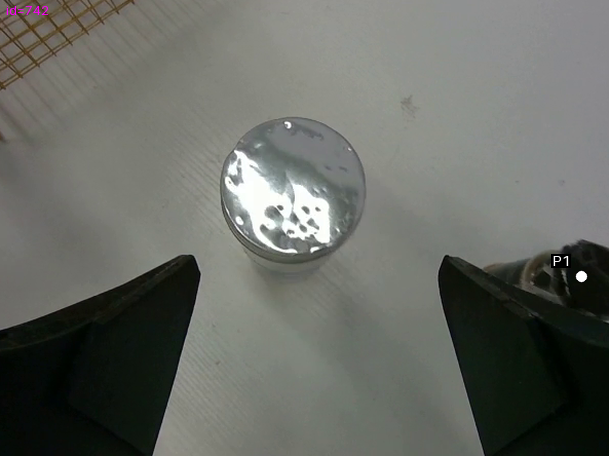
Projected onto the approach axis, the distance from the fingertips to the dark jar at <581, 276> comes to 2.6 cm.
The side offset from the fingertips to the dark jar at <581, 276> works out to 13.4 cm right.
